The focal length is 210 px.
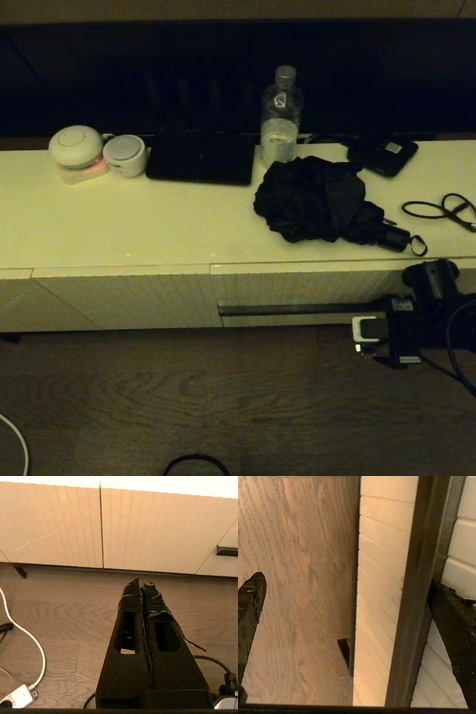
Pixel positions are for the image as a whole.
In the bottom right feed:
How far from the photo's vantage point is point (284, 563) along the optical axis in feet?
1.206

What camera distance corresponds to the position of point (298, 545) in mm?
363

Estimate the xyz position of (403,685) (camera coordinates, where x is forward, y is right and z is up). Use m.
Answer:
(0.174, 0.036, -0.071)

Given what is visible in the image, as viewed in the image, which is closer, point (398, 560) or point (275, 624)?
point (398, 560)

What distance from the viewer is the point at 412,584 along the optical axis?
5.67 inches

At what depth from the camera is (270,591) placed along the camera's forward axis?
1.244 ft

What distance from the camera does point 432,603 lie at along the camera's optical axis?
0.134 metres

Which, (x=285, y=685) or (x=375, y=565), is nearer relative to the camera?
(x=375, y=565)

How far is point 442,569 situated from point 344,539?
28.1 centimetres

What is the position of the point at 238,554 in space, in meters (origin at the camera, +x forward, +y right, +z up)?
(0.332, -0.198, 0.068)

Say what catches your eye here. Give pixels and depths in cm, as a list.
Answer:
- dark handle strip (419,575): 13.7 cm

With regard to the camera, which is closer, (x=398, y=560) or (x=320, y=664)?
(x=398, y=560)

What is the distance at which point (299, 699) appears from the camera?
0.527 m

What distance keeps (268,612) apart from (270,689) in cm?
21.0

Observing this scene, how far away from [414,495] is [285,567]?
27.8 cm

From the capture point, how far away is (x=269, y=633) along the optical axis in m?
0.415

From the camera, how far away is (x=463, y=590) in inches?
4.76

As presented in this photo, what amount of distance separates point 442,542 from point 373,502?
115 mm
